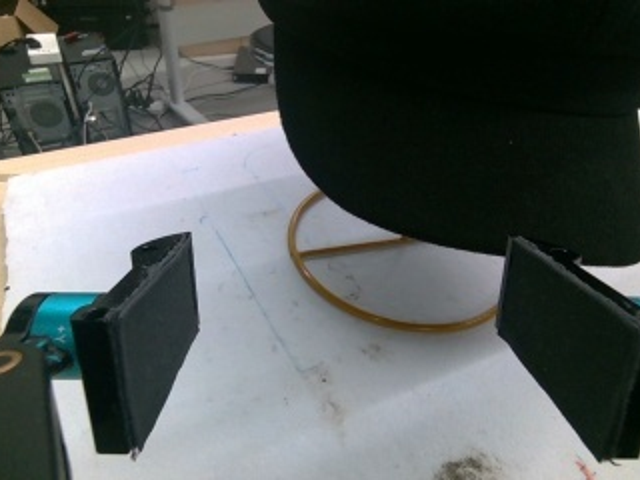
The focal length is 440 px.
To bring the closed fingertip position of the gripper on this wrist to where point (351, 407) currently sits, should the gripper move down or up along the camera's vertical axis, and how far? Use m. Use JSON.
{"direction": "down", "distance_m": 0.075}

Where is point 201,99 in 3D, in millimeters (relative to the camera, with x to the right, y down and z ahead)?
(-566, -669, 2039)

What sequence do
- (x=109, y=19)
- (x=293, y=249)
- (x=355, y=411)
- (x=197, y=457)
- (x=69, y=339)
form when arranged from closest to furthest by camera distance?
1. (x=69, y=339)
2. (x=197, y=457)
3. (x=355, y=411)
4. (x=293, y=249)
5. (x=109, y=19)

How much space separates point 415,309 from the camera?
0.264m

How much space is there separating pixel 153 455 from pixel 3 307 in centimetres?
13.6

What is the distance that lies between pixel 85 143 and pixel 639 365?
1.559 metres

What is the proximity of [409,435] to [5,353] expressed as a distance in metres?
0.183

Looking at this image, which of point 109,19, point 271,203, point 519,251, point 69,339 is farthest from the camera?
point 109,19

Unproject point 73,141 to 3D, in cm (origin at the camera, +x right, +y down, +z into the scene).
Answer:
(-77.5, -31.1, 133.1)

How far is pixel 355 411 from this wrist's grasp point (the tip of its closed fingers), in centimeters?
12.5

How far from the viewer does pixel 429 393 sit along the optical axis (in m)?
0.222

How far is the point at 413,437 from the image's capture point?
204 millimetres

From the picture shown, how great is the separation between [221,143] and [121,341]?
14.04 inches

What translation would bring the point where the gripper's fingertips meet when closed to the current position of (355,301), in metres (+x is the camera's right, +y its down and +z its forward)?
(0.015, 0.030, 0.152)

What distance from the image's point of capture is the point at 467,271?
292 millimetres

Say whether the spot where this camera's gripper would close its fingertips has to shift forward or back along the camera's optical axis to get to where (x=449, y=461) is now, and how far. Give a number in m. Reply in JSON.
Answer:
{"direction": "forward", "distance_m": 0.083}

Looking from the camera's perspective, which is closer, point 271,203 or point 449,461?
point 449,461

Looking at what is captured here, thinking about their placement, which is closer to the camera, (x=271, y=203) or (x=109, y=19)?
(x=271, y=203)

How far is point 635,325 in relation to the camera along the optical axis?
0.068 m

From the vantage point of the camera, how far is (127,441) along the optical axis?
71mm

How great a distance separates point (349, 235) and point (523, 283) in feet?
0.716

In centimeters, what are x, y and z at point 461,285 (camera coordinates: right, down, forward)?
(9.1, 2.9, 28.2)

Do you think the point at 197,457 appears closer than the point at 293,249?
Yes

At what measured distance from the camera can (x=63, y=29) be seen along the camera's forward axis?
2316 millimetres

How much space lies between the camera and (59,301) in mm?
79

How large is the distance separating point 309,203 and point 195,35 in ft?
5.485

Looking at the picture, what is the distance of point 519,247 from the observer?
9.8cm
